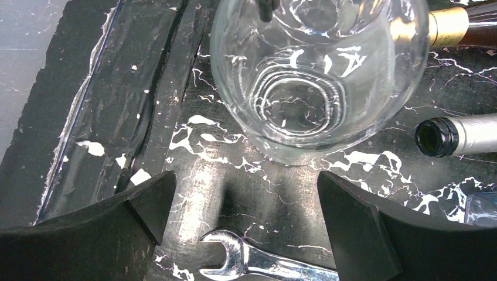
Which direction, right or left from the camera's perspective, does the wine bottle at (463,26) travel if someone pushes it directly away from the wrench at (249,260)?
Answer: right
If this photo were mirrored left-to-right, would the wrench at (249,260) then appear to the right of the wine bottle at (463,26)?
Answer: yes
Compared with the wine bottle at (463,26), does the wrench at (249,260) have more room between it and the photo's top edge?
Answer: yes
